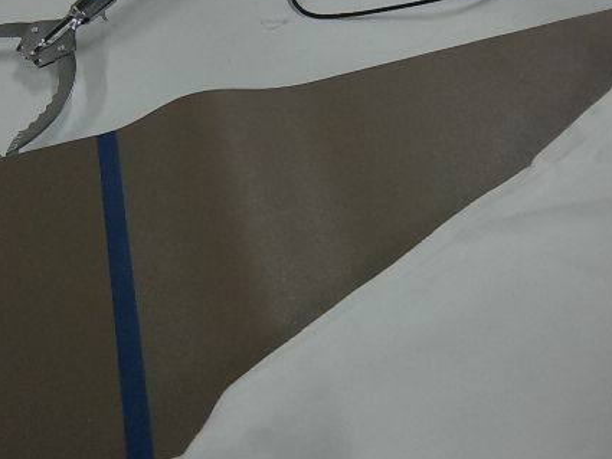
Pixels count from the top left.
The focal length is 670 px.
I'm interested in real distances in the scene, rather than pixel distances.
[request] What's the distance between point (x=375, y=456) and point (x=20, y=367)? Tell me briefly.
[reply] Roughly 14.2 cm in a straight line.
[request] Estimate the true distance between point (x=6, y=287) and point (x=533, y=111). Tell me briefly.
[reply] About 25.1 cm.
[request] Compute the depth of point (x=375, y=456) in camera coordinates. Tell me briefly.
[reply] 23.1 cm or so.
